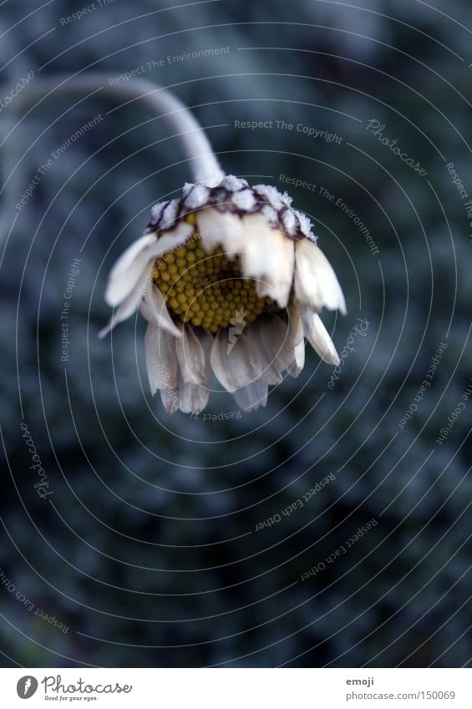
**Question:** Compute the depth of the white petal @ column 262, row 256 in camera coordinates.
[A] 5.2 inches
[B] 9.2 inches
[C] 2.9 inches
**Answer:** A

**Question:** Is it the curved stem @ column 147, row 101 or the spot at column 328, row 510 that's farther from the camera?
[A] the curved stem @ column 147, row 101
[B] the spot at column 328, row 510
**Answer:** B

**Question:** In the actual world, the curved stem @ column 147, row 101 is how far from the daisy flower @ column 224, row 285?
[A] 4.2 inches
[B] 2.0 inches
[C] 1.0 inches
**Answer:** C

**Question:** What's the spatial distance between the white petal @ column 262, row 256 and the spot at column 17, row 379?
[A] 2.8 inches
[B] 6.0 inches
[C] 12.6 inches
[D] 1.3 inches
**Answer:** A

